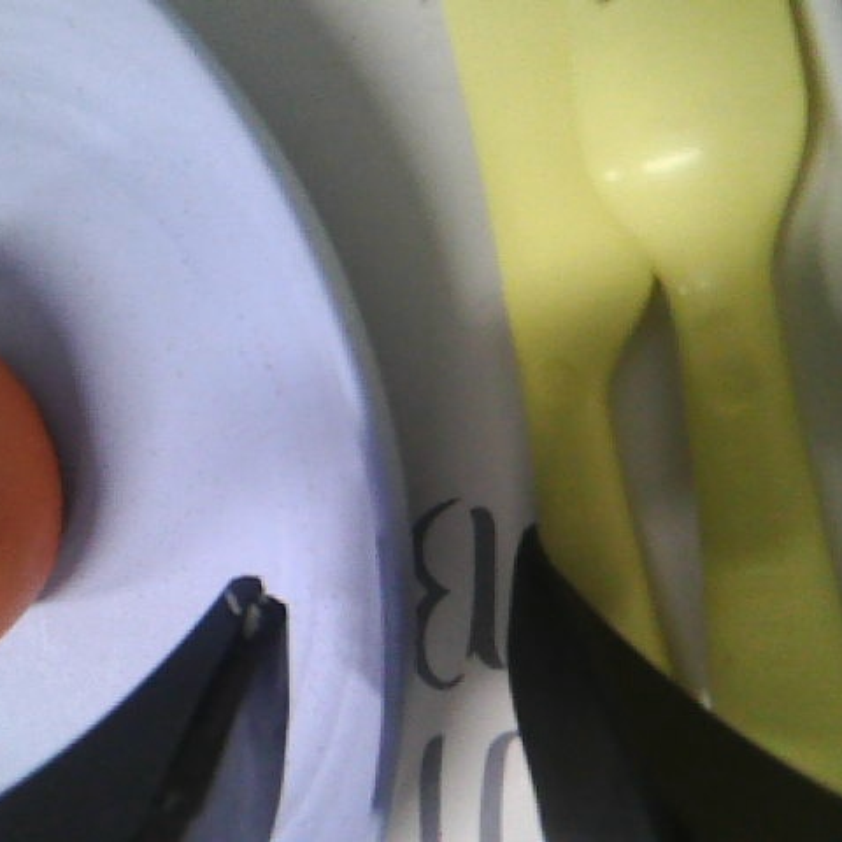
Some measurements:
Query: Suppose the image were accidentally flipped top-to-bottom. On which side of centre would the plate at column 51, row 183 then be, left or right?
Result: Left
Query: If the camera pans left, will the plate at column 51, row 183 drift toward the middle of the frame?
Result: Yes
